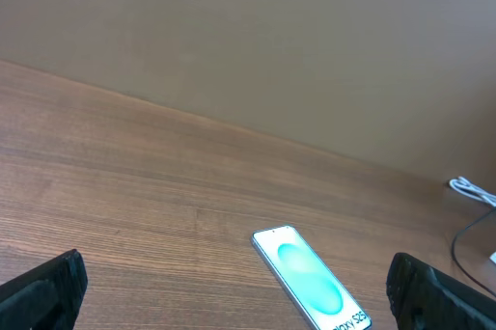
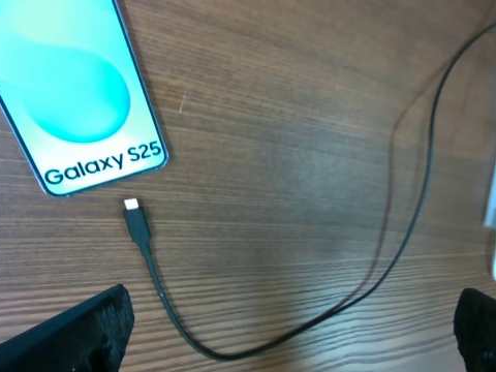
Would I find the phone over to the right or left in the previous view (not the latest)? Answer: Right
